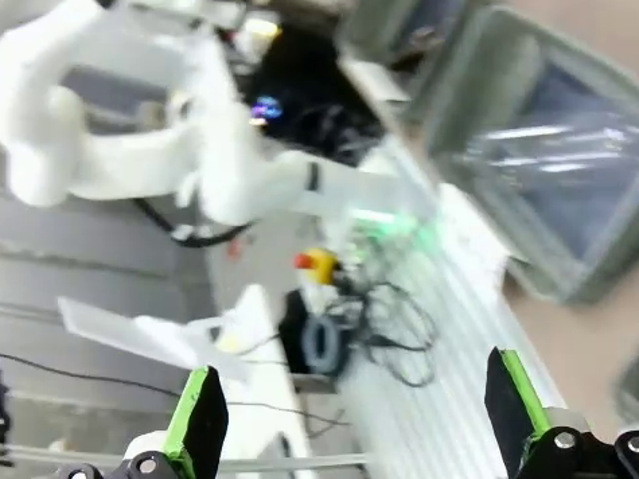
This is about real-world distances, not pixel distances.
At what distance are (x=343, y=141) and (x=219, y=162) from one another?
6.823ft

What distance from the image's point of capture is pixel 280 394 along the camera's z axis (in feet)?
3.344

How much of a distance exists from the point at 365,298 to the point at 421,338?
18.2cm

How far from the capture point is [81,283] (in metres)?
3.743

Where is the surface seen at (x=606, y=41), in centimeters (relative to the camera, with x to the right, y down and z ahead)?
(33.8, -24.0, 48.2)

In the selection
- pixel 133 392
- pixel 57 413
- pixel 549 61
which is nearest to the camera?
pixel 549 61

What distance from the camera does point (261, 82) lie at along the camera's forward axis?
2.342 metres

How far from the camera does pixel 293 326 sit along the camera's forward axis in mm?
1579

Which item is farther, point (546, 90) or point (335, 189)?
point (335, 189)

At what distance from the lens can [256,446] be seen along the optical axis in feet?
3.487

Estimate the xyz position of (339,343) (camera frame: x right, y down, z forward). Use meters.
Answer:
(0.042, 0.220, 1.020)

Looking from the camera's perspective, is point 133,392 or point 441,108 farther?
point 133,392

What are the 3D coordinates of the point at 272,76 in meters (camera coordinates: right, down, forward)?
(-0.212, -0.727, 2.102)

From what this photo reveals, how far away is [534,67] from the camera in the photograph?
0.551 meters

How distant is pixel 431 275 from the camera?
873 millimetres

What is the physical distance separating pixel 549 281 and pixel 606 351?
0.095 meters

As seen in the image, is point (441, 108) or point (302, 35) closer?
point (441, 108)

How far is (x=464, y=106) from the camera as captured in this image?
0.581 meters

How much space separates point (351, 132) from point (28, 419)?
2.766 m

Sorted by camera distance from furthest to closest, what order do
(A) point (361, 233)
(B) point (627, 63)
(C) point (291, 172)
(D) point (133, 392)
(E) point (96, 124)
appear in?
1. (E) point (96, 124)
2. (D) point (133, 392)
3. (A) point (361, 233)
4. (C) point (291, 172)
5. (B) point (627, 63)

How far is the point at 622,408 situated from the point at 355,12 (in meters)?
0.756

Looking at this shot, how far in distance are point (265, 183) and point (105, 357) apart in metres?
3.176

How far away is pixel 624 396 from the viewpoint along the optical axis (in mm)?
341
